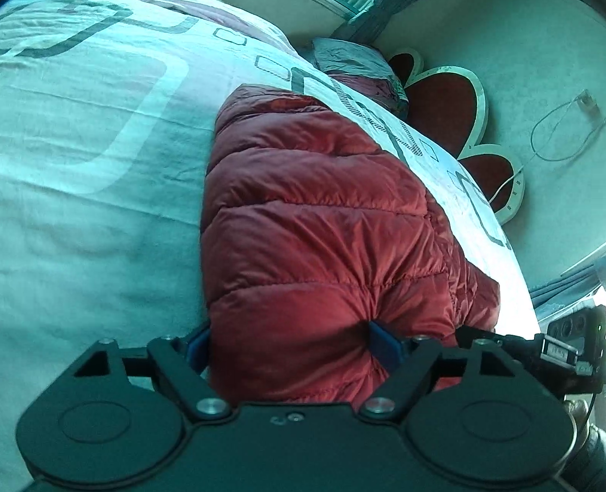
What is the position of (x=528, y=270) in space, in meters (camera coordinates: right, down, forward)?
(0.880, 0.085, 0.851)

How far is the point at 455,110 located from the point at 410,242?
56.20 inches

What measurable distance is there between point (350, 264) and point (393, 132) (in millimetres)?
511

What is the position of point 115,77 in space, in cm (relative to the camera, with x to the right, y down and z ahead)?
(-17.1, -15.6, 18.4)

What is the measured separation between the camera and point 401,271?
145 millimetres

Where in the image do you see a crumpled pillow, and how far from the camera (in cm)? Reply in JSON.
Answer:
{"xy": [356, 69], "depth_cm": 119.9}

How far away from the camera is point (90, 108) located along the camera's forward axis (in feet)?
0.508

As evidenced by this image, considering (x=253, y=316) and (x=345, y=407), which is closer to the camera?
(x=345, y=407)

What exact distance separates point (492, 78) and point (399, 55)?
2.313 ft

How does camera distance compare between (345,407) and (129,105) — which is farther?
(129,105)

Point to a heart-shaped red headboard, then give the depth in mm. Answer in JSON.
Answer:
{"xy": [444, 111], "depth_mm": 1236}

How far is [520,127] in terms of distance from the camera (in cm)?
92.9

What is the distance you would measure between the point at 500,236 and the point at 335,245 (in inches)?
31.58

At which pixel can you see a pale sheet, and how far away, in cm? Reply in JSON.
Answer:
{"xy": [85, 157], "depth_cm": 13.9}

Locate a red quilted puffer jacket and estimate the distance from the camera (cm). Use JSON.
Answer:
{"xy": [311, 210], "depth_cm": 13.4}

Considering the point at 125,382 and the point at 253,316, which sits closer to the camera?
the point at 125,382

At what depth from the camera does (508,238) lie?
0.950m

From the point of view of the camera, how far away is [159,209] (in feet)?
0.518

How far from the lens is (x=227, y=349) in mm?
106

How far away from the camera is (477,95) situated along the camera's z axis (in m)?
1.054

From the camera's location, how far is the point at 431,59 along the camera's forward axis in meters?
1.386
